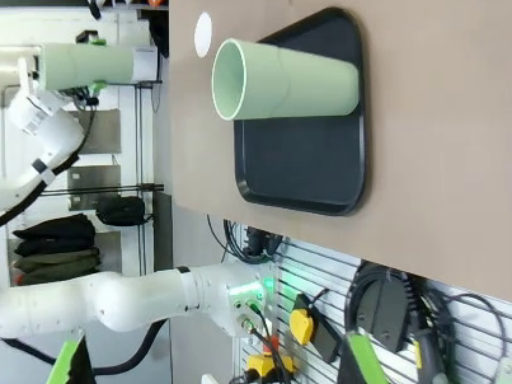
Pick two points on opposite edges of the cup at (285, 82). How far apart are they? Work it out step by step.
Physical size ~ 7.4 cm
Opposite edges: (285, 48), (285, 116)
Size in pixels = 116 - 48 = 68 px
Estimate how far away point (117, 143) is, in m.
4.295
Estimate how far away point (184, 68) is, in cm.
106.4
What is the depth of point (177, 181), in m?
1.165
